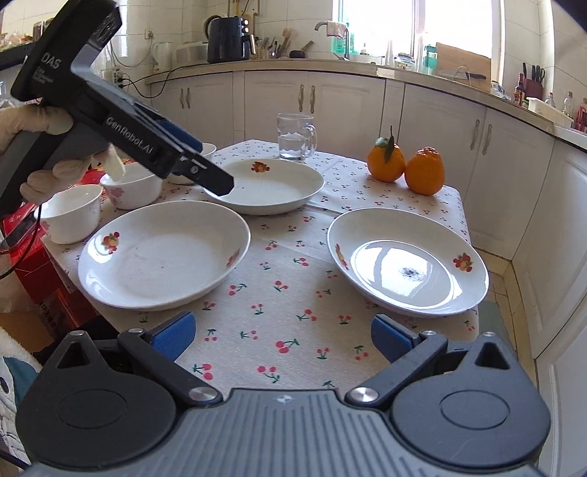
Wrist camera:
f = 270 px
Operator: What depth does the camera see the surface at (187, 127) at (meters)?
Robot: Approximately 1.622 m.
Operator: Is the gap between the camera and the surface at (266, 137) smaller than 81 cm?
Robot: No.
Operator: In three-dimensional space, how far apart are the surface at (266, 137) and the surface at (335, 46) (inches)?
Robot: Approximately 30.9 in.
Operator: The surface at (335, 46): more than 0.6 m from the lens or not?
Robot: Yes.
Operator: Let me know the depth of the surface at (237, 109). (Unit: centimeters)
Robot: Approximately 139.1 cm.
